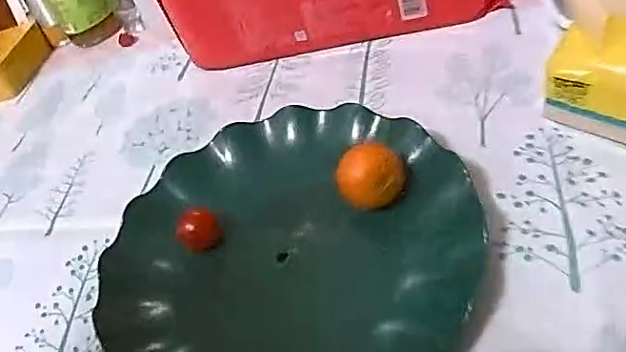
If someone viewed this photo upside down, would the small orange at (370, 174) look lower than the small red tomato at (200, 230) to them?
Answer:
Yes.
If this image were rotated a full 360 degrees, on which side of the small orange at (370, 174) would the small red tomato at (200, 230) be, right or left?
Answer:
Left.
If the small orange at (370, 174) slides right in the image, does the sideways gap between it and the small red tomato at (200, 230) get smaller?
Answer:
No.
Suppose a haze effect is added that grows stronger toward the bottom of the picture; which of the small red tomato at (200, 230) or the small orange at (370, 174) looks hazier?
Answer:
The small red tomato.
